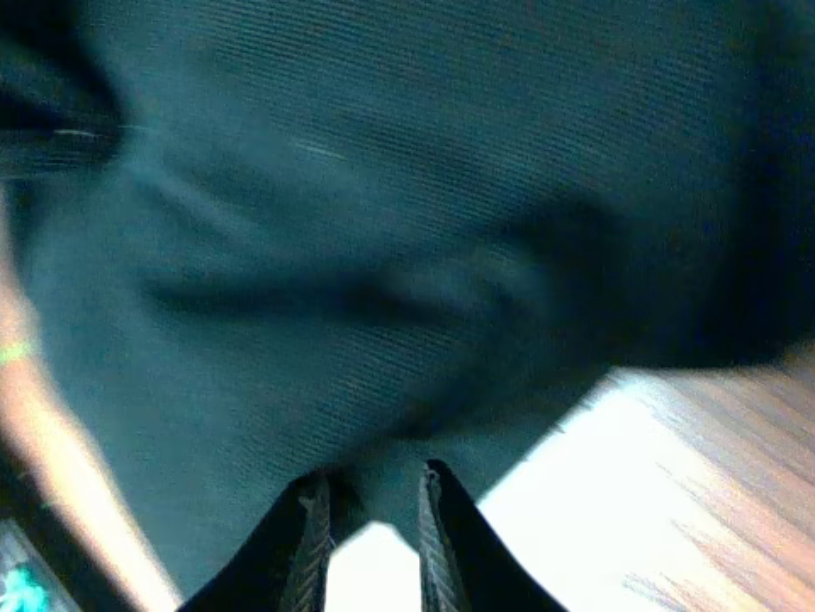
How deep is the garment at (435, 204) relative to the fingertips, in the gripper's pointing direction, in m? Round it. 0.05
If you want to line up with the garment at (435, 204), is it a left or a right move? right
